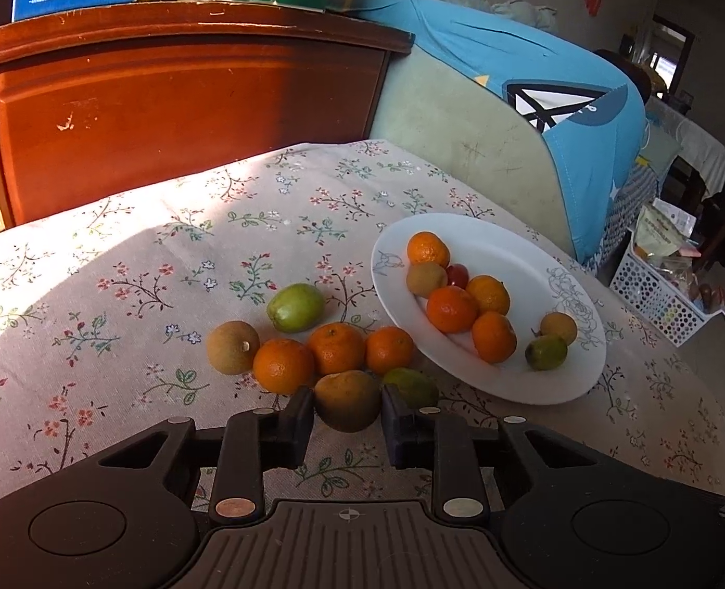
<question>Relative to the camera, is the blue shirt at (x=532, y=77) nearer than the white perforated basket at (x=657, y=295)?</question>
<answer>yes</answer>
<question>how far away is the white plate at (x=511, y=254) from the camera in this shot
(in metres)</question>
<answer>~0.343 metres</answer>
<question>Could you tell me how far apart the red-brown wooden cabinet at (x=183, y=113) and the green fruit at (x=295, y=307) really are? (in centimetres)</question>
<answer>~22.9 centimetres</answer>
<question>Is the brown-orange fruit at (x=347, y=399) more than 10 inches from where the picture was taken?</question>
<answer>no</answer>
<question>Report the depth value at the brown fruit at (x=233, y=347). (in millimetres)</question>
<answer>~184 millimetres</answer>
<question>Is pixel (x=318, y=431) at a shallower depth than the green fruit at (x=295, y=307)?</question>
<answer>yes</answer>
